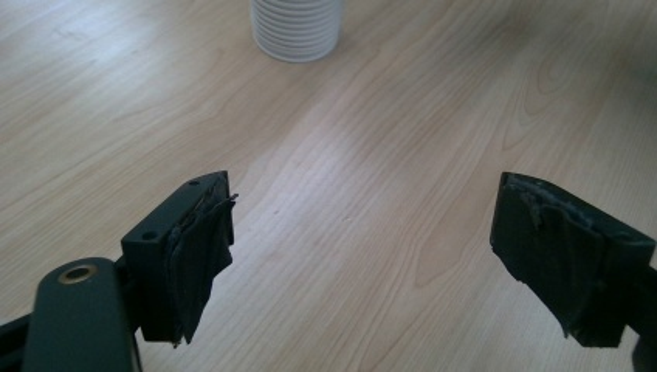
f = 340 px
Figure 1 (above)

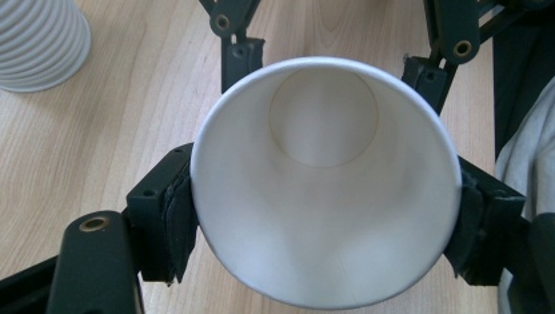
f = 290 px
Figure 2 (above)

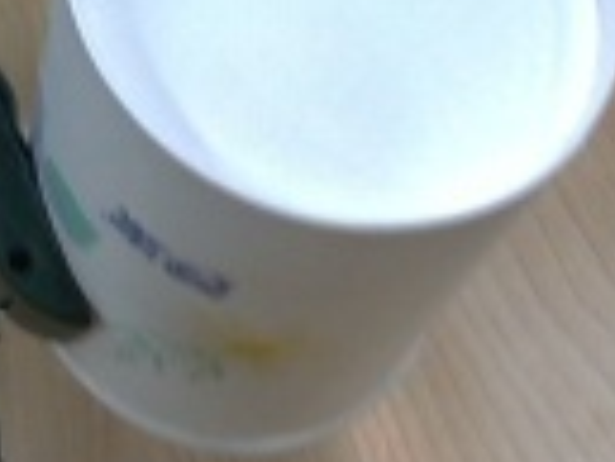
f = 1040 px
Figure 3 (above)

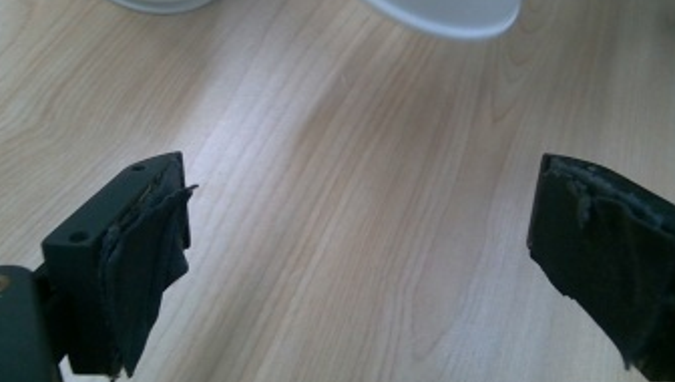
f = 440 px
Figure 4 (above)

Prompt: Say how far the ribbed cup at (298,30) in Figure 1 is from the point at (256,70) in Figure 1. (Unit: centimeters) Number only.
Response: 4.5

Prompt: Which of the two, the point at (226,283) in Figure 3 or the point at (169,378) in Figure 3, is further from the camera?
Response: point at (169,378) in Figure 3

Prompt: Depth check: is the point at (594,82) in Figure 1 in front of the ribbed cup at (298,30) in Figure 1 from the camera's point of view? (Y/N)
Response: N

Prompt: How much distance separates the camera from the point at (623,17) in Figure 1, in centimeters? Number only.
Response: 33.9

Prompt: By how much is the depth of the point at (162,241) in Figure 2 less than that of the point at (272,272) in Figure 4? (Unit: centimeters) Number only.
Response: 10.3

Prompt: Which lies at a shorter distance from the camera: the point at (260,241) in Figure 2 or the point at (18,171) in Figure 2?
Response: point at (260,241) in Figure 2

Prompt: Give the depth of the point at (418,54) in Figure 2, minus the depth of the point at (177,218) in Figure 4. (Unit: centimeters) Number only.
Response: 13.6

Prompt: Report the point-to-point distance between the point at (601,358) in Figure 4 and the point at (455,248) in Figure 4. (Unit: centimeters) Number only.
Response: 7.7

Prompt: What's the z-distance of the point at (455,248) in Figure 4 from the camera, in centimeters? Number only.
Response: 19.6

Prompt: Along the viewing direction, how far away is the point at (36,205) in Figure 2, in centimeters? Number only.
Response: 16.6

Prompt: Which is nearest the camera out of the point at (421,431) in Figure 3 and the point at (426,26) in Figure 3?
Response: point at (426,26) in Figure 3

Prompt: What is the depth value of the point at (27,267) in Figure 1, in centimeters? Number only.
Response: 18.4

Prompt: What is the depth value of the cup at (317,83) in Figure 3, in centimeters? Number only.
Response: 10.5

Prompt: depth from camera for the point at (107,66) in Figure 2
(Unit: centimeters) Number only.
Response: 19.2

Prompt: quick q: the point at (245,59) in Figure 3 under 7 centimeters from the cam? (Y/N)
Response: N

